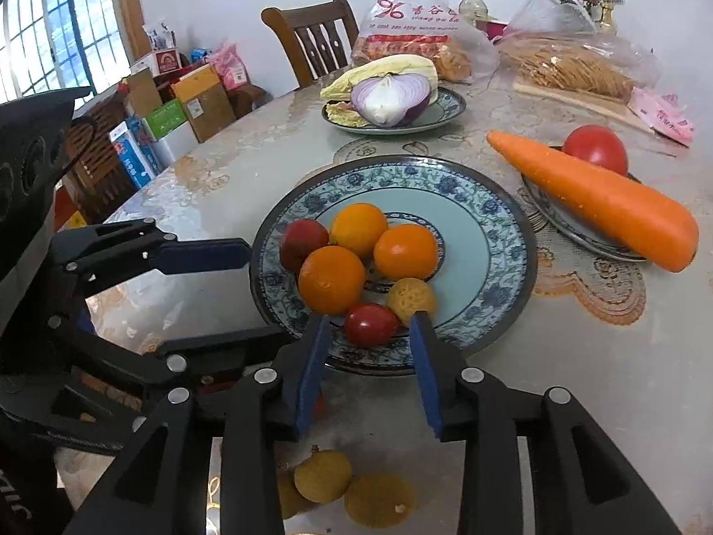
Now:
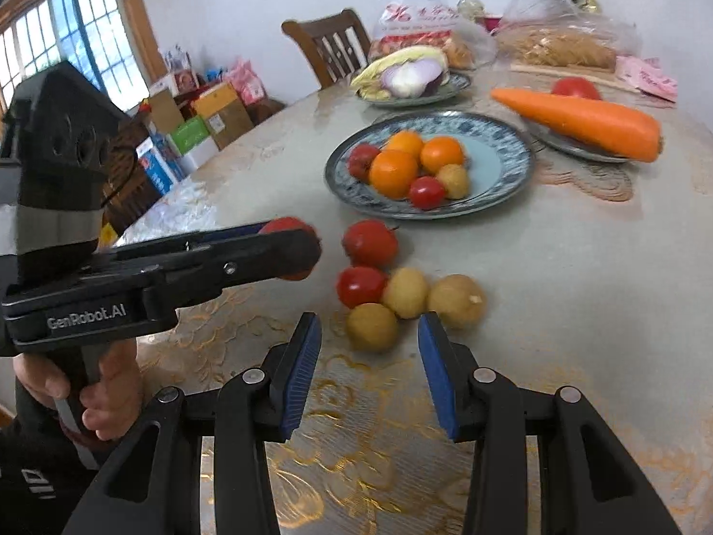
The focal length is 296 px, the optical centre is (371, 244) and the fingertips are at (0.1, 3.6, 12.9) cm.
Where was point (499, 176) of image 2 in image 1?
[481, 283]
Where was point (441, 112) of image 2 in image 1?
[418, 159]
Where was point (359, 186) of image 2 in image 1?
[292, 278]
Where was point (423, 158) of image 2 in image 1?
[377, 255]
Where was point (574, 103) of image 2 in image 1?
[599, 178]
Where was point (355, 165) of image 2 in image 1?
[287, 252]
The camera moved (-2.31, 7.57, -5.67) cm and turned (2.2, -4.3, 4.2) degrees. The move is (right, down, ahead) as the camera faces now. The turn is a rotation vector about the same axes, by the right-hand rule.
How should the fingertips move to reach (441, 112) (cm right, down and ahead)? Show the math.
Same point in image 1: (418, 159)
Lens distortion: too large to triangulate
Estimated depth ~ 28.7 cm
Right of the camera ~ 7.5 cm
Down from the camera ~ -14.0 cm
Offset = (right, down, depth) - fingertips = (7.5, -14.0, 28.7) - (0.1, 3.6, 12.9) = (7.4, -17.6, 15.8) cm
Would closing now pinch that exact spot? no
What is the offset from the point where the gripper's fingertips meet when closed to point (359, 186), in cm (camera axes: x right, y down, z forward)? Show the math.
Same point in image 1: (292, 278)
Lens distortion: small
Corrected for the turn = (292, 278) rotated by (-2.2, 4.3, -4.2) degrees = (318, 294)
Shift in y = 294 - 186 = 108 px
Pixels from centre = 294 - 244 = 50 px
Depth = (focal length * move down - pixels from centre * move ahead) / shift = (296 * 7.57 - 50 * (-5.67)) / 108 = (2240.72 - (-283.5)) / 108 = 2524.22 / 108 = 23.4 cm
Right of the camera = (x - centre x) * depth / focal length = (359 - 371) * 23.4 / 296 = -0.9 cm
Down from the camera = (y - centre y) * depth / focal length = (186 - 244) * 23.4 / 296 = -4.6 cm
Offset = (right, down, depth) - fingertips = (-0.9, -4.6, 23.4) - (0.1, 3.6, 12.9) = (-1.0, -8.2, 10.5) cm
Would closing now pinch that exact spot? no
